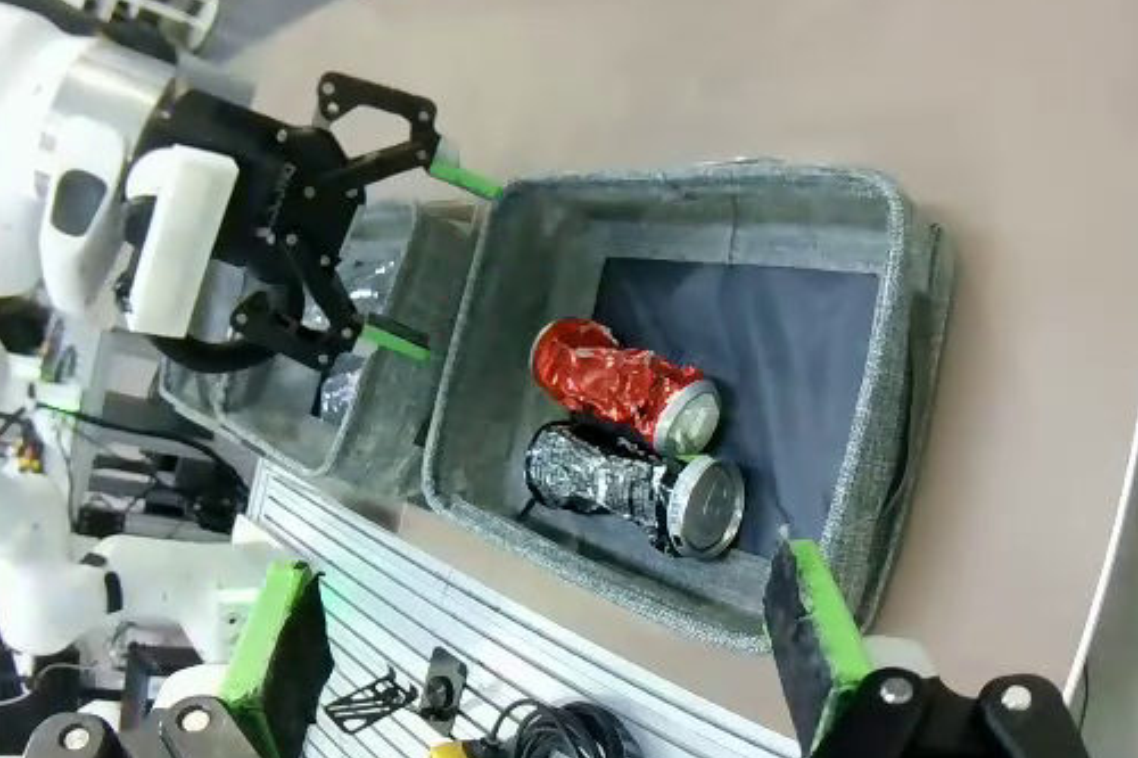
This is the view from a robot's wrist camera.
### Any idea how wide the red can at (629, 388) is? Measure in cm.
4.5 cm

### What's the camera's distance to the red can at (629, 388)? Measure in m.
0.465 m

